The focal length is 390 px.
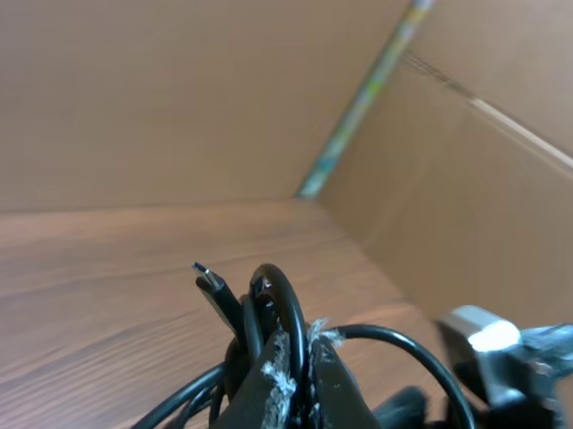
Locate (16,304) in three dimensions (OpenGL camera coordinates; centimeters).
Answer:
(-34.0, -11.4, -50.3)

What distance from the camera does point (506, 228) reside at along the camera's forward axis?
0.743 metres

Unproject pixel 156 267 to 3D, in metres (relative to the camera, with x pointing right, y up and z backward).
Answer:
(-0.212, -0.087, -0.651)

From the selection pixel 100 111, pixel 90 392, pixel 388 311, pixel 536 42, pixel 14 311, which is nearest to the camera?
pixel 90 392

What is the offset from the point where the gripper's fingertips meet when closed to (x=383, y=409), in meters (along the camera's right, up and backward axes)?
(0.057, -0.089, -0.144)

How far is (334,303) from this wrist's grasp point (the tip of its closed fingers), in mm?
706

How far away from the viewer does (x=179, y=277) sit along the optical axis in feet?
2.160

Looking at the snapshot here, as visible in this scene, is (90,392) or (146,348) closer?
(90,392)

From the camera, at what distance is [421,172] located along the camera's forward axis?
2.822 ft

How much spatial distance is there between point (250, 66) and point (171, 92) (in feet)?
0.488

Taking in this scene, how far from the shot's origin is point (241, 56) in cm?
66.9

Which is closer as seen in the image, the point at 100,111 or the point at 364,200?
the point at 100,111

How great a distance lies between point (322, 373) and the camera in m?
0.071

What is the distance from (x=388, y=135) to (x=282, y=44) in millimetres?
351

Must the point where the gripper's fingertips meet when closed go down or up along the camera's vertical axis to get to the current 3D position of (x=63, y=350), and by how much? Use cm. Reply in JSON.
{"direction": "down", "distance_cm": 13.3}

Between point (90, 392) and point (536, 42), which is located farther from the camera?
point (536, 42)

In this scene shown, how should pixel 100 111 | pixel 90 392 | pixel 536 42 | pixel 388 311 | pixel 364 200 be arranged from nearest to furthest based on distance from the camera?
pixel 90 392, pixel 100 111, pixel 536 42, pixel 388 311, pixel 364 200

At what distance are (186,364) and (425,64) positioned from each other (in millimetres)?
755

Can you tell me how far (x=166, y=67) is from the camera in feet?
1.987

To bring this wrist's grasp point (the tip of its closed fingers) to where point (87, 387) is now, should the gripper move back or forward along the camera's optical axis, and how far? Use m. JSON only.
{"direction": "forward", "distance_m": 0.366}

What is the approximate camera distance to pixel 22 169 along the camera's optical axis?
0.581 meters

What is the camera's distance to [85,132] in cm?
60.0

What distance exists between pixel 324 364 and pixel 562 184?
2.546 feet

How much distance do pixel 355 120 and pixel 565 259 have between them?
0.545 meters

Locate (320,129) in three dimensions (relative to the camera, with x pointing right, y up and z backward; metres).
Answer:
(0.082, 0.204, -0.926)

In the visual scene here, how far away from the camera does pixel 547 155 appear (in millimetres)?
684

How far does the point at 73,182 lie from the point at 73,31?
24.0 cm
